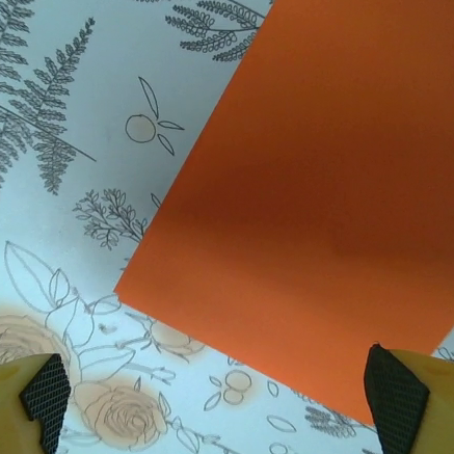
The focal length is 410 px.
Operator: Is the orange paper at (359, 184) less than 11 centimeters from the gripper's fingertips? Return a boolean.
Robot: true
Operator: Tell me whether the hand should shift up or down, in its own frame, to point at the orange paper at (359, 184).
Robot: up
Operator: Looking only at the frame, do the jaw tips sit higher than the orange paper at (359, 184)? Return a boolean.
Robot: false
